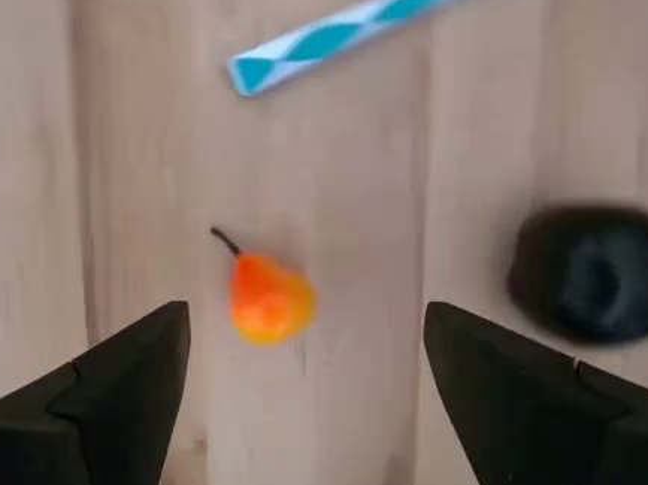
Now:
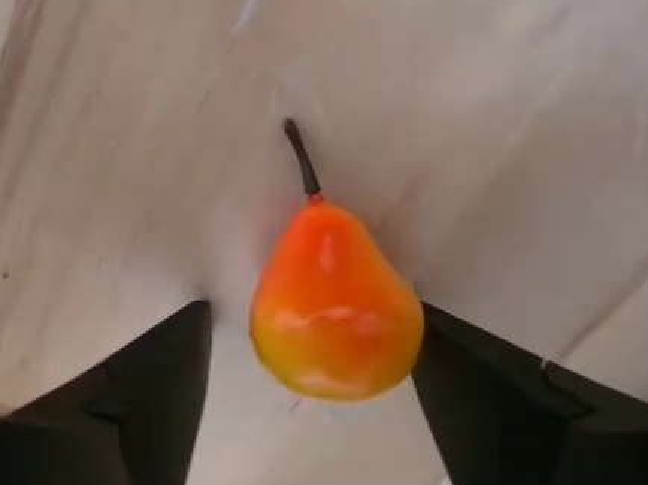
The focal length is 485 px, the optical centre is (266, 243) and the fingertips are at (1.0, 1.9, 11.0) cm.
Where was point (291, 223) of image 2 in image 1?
[235, 268]
